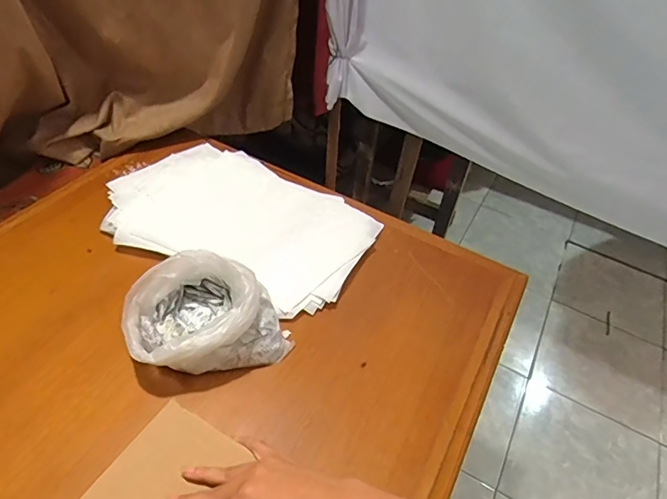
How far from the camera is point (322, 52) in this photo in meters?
1.264

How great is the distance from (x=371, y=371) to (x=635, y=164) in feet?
2.498

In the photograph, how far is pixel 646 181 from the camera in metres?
0.998

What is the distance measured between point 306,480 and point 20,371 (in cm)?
42.5

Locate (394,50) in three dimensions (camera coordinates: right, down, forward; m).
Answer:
(0.141, -0.462, 1.100)

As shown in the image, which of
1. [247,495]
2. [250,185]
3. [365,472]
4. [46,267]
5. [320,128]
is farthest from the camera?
[320,128]

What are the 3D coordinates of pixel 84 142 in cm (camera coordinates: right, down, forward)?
(-48.8, -21.0, 92.8)

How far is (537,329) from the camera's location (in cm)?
174.0

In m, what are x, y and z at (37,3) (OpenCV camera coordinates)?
(-0.481, -0.400, 0.772)

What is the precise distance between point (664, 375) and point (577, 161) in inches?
41.84

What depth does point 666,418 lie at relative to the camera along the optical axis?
1.523 metres

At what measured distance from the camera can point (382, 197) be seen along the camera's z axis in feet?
6.222

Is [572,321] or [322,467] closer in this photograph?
[322,467]

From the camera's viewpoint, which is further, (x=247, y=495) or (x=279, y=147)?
(x=279, y=147)

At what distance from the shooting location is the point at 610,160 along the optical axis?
101.4 centimetres

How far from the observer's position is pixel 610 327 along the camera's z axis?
1792mm

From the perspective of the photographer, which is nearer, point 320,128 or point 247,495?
point 247,495

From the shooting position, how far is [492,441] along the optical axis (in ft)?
4.577

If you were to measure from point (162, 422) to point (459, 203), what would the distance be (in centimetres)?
177.3

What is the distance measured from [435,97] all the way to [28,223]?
2.879ft

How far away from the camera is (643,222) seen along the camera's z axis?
40.63 inches

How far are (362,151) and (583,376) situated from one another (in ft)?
3.595

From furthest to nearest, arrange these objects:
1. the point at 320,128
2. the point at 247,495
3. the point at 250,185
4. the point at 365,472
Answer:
the point at 320,128, the point at 250,185, the point at 365,472, the point at 247,495
